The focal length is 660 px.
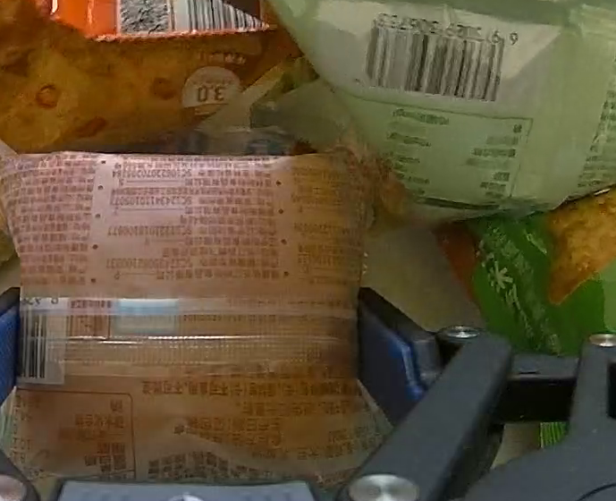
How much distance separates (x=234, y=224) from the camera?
0.123 metres

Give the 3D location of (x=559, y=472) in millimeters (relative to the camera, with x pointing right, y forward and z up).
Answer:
(27, 65, -24)

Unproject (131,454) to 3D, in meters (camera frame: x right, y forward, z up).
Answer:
(-0.030, 0.115, -0.038)

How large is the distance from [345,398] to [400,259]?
159 mm

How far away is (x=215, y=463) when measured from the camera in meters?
0.117

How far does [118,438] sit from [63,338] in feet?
0.069

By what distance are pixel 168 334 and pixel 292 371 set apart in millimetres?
23

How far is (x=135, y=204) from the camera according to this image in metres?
0.122

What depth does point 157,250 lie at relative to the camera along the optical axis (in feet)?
0.395

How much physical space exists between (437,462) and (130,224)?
2.96 inches

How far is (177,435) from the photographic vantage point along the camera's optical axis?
0.117 metres

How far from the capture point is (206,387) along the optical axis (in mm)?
118

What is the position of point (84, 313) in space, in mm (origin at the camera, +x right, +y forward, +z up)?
(-40, 117, -12)

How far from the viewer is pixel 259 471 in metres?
0.119

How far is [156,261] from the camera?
4.73 inches

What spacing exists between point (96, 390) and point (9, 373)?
0.053 ft

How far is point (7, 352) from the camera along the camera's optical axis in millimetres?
112

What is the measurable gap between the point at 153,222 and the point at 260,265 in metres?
0.021
